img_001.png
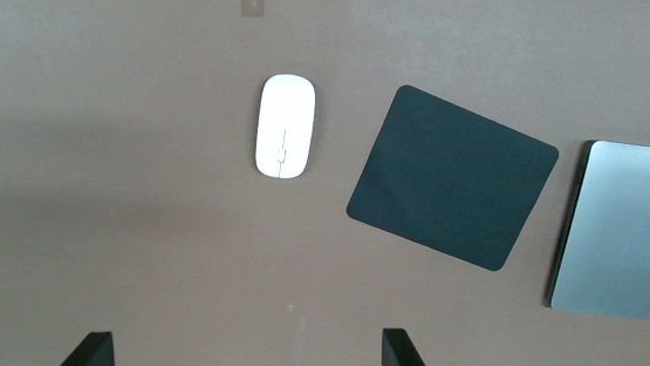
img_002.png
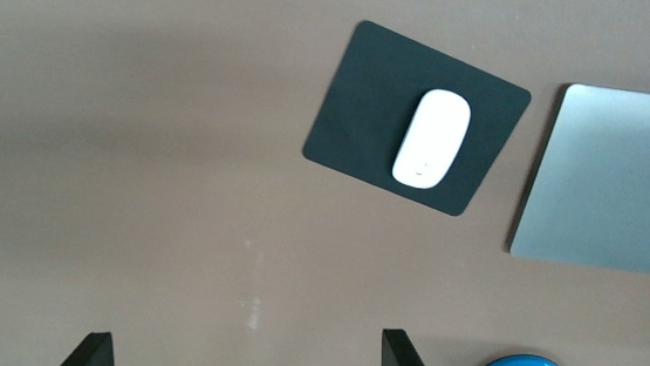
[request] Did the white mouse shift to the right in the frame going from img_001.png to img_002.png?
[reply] yes
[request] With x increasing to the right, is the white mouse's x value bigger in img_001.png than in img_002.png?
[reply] no
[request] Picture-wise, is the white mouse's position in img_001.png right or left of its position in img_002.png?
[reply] left
